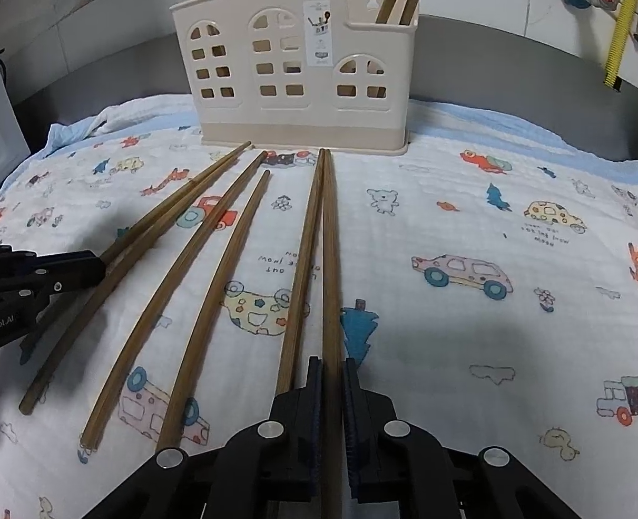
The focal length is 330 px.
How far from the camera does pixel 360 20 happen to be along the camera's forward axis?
0.18 meters

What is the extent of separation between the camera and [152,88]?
1.163 ft

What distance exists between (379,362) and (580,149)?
39.7 cm

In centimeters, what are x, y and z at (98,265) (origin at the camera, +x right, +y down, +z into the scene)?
(-13.4, 0.1, 16.4)

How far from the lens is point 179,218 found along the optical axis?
0.21 metres

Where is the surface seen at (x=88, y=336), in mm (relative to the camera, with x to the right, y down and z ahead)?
(-129, 40, 144)

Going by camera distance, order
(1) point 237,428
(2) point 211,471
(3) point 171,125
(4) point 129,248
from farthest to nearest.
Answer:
1. (3) point 171,125
2. (4) point 129,248
3. (1) point 237,428
4. (2) point 211,471

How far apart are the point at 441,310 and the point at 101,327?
0.18 metres

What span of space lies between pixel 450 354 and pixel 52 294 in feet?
0.68

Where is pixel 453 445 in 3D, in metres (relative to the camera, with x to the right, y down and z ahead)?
(0.051, 0.070, 0.101)

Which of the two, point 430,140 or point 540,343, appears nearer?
point 540,343

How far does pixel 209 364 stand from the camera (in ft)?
0.43

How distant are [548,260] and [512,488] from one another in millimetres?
161

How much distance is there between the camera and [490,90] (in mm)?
290

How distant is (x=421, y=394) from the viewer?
0.384 ft

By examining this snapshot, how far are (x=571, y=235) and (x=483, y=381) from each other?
14.1 cm

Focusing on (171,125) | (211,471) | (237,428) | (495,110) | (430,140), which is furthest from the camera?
(171,125)

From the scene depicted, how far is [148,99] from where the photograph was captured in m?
0.35

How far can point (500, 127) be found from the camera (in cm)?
29.4

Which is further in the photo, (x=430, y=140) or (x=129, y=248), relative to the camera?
(x=430, y=140)

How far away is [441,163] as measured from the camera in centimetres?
24.0

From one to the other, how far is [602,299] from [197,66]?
1.130 feet
